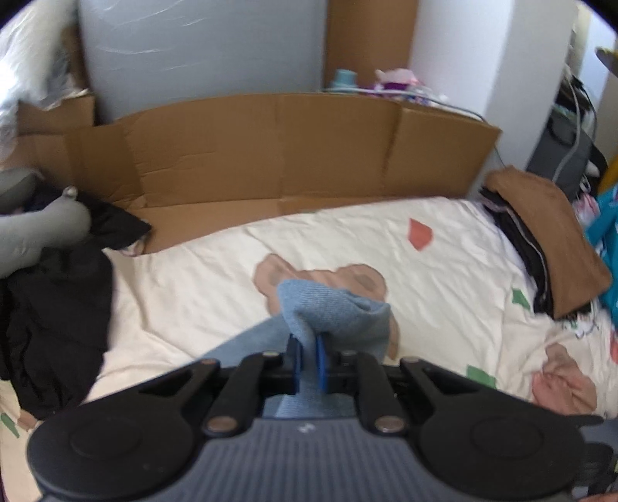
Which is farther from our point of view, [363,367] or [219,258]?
[219,258]

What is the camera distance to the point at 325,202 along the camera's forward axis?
56.8 cm

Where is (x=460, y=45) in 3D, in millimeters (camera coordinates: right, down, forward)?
(335, -494, 415)

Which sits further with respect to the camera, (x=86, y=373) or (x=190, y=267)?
(x=190, y=267)

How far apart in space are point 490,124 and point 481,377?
19.63 inches

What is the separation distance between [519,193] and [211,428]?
2.021 feet

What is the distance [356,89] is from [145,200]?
484 mm

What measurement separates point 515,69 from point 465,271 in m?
0.447

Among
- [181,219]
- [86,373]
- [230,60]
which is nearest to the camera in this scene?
[86,373]

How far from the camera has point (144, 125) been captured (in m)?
0.405

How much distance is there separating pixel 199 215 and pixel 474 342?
53.1 cm

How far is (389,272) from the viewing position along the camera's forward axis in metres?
0.446

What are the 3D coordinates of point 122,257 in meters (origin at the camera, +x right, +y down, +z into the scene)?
(-0.291, -0.022, 0.390)

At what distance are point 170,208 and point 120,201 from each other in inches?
4.86

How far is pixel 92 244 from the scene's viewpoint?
32.0 centimetres

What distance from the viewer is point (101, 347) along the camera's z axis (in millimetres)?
300

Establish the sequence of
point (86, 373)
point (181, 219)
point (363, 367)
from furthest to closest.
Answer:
point (181, 219) → point (86, 373) → point (363, 367)

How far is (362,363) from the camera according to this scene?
0.317 ft

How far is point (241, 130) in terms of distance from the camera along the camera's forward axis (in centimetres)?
45.5

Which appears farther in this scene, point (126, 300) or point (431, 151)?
point (431, 151)

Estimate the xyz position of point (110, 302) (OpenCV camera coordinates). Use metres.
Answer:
(-0.272, 0.042, 0.332)

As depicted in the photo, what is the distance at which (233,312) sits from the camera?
38.1 cm

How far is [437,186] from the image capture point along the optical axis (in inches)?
22.12
